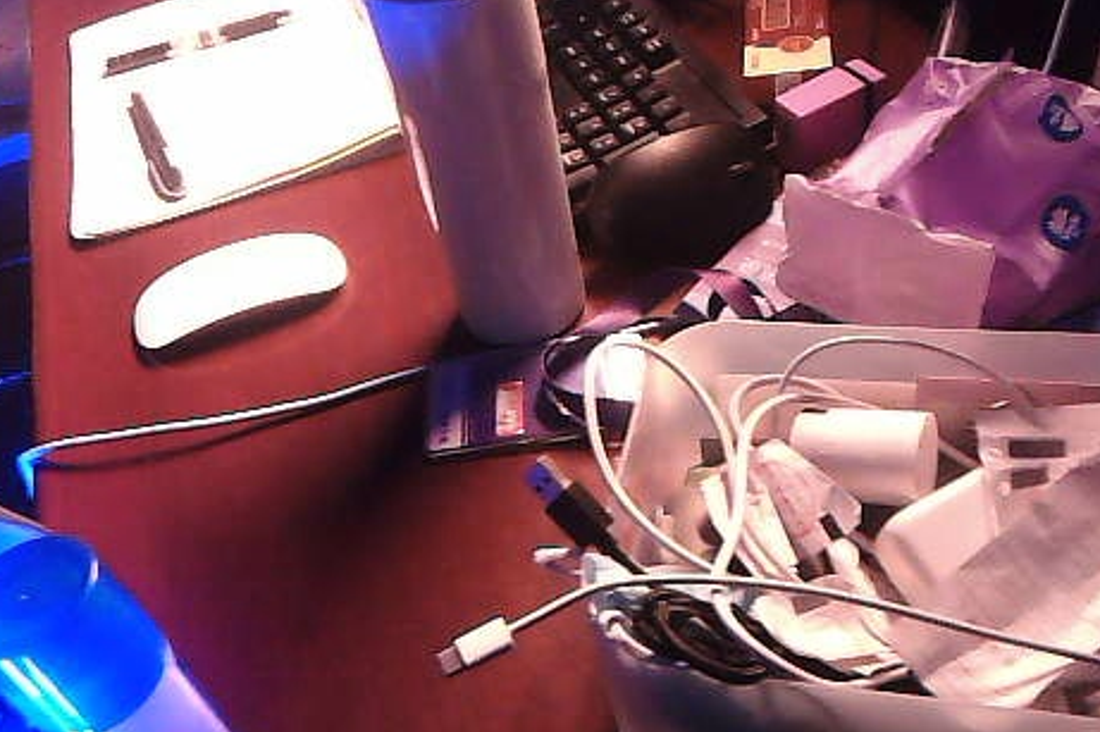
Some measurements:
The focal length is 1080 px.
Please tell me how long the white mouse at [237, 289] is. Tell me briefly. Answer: Around 11.7 cm, longest side.
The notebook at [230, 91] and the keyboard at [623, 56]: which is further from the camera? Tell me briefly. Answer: That's the notebook.
